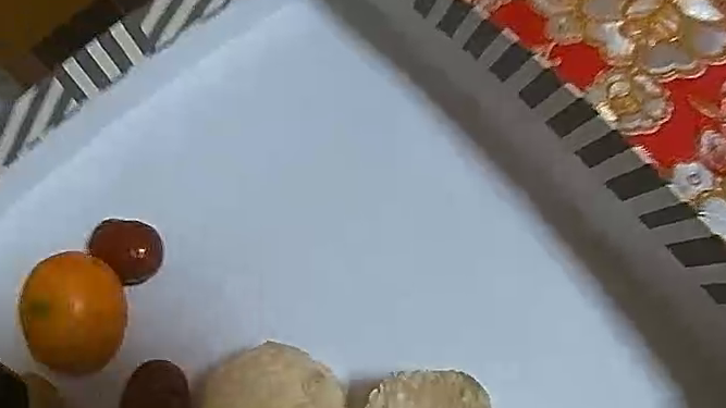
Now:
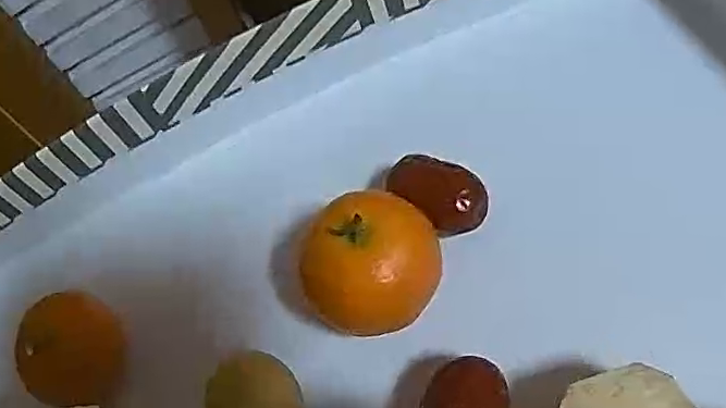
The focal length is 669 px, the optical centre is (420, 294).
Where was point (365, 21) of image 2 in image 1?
[79, 98]
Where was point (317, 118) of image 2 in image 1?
[62, 186]
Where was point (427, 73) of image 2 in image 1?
[141, 130]
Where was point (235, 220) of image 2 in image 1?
[8, 284]
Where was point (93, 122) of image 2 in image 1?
out of view
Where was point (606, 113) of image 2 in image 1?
[279, 131]
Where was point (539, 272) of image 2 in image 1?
[220, 282]
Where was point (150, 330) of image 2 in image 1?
out of view
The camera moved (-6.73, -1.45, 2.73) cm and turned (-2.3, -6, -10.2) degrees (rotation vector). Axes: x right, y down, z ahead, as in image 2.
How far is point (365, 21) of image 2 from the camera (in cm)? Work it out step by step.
Same point in image 1: (79, 98)
Lens distortion: too large to triangulate
Depth ≈ 18.9 cm
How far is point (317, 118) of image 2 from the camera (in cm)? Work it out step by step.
Same point in image 1: (62, 186)
Lens distortion: too large to triangulate
Depth ≈ 20.5 cm
